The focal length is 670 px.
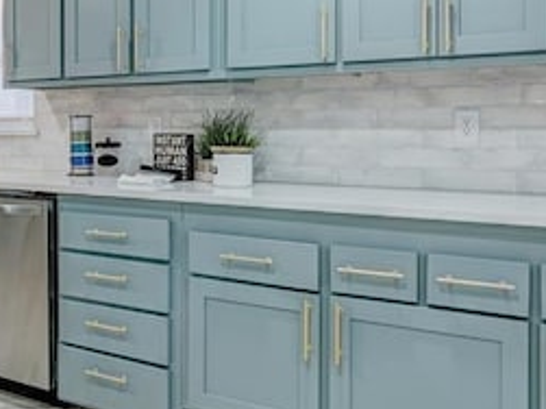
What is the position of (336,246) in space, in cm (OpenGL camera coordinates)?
(18, -13, -227)

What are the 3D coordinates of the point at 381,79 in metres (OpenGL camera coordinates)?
(0.41, 0.51, -2.81)

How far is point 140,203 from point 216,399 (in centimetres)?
77

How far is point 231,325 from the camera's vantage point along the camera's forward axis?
2443 millimetres

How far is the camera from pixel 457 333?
2.16 metres

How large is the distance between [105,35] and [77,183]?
2.39 feet

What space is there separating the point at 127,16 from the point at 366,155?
120cm

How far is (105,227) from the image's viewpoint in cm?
261

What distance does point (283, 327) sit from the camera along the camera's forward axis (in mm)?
2366

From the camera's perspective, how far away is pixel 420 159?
9.09 ft

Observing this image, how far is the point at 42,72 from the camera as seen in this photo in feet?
10.2

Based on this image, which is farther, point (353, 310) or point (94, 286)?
point (94, 286)

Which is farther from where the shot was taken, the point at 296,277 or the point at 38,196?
the point at 38,196

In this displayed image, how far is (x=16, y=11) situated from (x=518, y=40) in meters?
2.26

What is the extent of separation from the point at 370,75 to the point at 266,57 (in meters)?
0.46

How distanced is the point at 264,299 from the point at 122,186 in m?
0.75

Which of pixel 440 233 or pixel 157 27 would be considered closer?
pixel 440 233

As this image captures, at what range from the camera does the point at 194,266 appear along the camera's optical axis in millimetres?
2482

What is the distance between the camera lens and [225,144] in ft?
9.09

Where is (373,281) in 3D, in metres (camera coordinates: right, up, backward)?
(0.29, -0.23, -2.23)

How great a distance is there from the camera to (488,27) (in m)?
2.36
